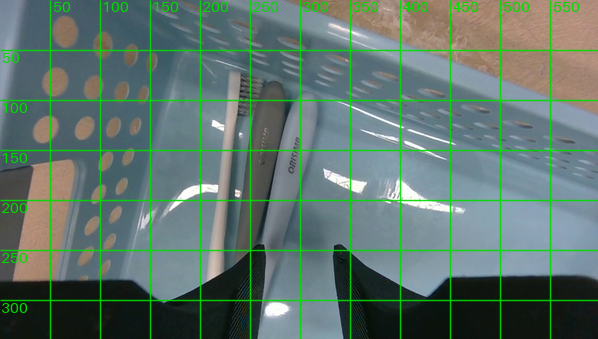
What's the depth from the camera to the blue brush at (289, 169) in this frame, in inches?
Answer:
The camera sees the blue brush at (289, 169) at a depth of 6.2 in.
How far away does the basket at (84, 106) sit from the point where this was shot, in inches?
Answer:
Relative to the camera, the basket at (84, 106) sits at a depth of 4.0 in.
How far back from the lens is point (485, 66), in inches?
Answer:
The camera sees point (485, 66) at a depth of 6.3 in.
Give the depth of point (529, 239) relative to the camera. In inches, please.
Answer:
Measured from the camera, point (529, 239) is 6.9 in away.
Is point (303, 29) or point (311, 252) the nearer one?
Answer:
Between point (303, 29) and point (311, 252), the one closer to the camera is point (303, 29).
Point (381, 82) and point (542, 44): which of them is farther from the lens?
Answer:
In terms of distance to the camera, between point (381, 82) and point (542, 44) the larger belongs to point (542, 44).
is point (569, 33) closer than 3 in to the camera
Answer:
no
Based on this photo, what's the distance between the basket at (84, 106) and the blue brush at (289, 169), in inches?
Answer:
The 3D distance between the basket at (84, 106) and the blue brush at (289, 169) comes to 3.5 in.
